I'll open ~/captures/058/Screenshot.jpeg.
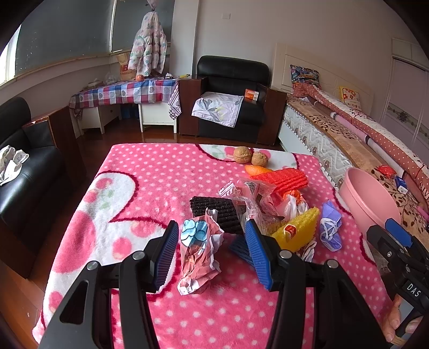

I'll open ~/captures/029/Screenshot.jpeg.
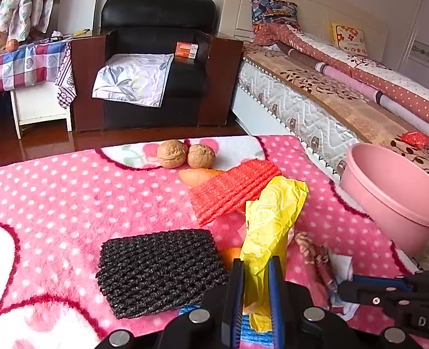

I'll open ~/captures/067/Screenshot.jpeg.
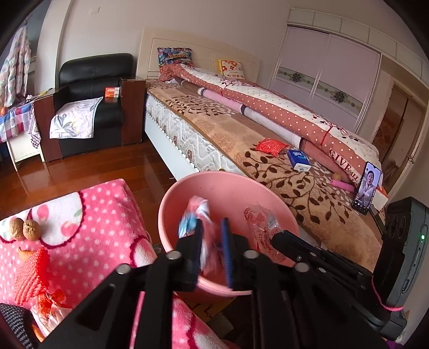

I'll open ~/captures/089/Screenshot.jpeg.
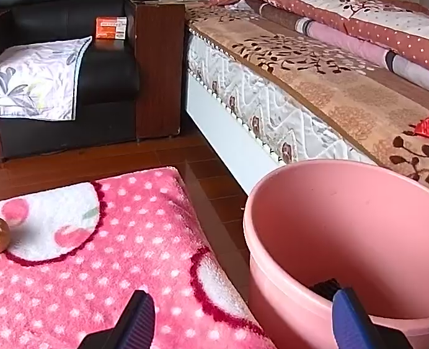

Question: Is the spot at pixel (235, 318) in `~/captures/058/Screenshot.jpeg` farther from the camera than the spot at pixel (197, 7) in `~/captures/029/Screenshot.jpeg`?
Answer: No.

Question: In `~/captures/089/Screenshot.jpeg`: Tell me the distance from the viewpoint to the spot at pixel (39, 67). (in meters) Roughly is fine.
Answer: 1.22

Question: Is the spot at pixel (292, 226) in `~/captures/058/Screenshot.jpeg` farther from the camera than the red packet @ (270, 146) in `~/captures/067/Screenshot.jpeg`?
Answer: No.

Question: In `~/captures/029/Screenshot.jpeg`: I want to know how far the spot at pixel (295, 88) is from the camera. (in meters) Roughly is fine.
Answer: 0.94

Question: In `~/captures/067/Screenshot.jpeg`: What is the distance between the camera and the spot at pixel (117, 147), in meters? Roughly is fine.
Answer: 1.18

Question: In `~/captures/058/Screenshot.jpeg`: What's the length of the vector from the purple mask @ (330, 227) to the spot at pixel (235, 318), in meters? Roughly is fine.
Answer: 0.19

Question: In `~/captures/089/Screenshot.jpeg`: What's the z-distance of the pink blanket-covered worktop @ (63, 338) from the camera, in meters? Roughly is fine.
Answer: 0.23

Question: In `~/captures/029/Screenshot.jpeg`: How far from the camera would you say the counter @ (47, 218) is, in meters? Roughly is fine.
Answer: 0.24

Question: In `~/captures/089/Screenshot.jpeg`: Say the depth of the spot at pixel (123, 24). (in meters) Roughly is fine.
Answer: 1.54

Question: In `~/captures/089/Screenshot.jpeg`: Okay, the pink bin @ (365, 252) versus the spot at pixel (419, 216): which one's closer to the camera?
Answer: spot at pixel (419, 216)

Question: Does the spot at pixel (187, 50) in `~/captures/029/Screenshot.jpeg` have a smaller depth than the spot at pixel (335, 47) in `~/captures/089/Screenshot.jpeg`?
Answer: No.

